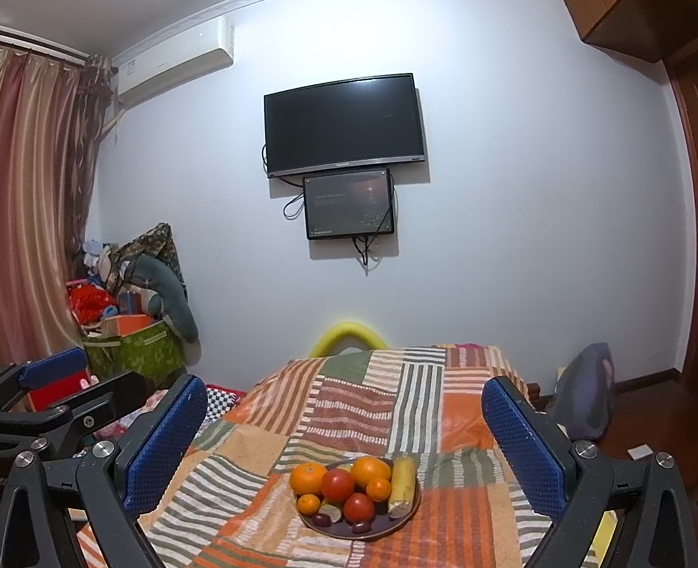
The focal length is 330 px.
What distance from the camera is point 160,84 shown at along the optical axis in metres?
1.50

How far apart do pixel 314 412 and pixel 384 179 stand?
1.03m

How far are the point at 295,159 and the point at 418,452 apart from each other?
130.1 centimetres

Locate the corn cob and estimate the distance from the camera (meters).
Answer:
(403, 480), 0.423 meters

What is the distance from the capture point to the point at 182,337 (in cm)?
163.7

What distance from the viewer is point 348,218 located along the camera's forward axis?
142.5 centimetres

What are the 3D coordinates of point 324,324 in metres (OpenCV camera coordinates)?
(-0.118, 0.196, 1.603)

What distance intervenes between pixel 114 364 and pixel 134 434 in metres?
1.70

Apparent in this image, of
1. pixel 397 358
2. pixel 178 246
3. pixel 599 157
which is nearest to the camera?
pixel 397 358

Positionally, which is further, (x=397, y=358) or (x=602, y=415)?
(x=602, y=415)

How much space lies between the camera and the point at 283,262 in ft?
5.21

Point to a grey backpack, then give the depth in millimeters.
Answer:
(584, 388), 1179 millimeters

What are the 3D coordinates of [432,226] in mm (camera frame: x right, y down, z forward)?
(380, -260, 1448)

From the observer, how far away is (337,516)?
393mm

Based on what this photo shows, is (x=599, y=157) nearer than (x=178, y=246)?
Yes

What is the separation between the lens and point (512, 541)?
0.963 feet

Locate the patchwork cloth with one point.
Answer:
(395, 394)

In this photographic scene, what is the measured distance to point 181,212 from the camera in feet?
5.37

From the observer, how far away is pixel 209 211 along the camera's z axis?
1611 mm

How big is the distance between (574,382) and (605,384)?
6.40 inches
